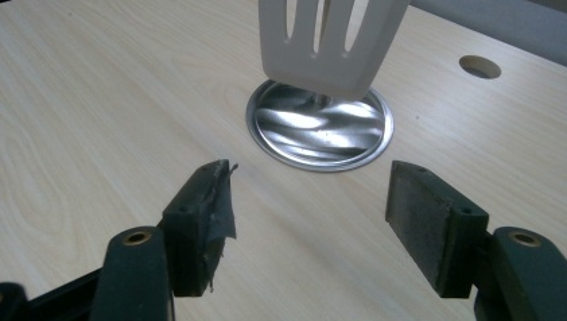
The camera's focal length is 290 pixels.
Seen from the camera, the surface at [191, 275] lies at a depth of 0.071 metres.
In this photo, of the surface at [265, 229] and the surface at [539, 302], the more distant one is the surface at [265, 229].
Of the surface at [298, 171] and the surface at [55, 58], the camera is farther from the surface at [55, 58].
